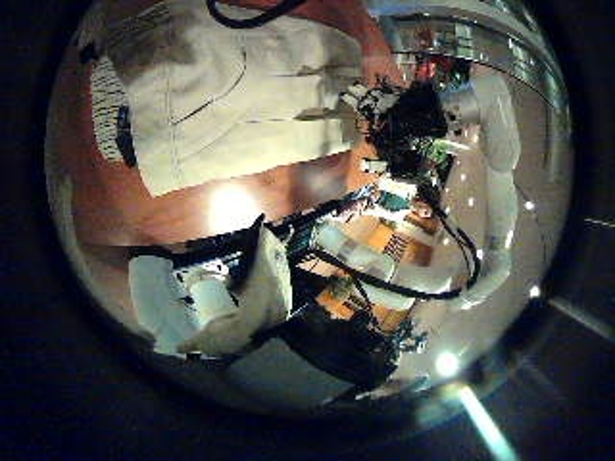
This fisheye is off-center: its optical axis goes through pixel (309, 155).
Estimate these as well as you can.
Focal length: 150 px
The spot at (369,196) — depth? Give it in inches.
About 40.1 in from the camera.
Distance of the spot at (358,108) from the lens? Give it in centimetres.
I'd estimate 28.1 cm.
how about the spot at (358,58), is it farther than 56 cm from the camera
No
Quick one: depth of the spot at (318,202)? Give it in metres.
Close to 0.391 m.
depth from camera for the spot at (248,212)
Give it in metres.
It's 0.239 m away.
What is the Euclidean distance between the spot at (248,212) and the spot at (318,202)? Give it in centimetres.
Somewhere around 20.3 cm.
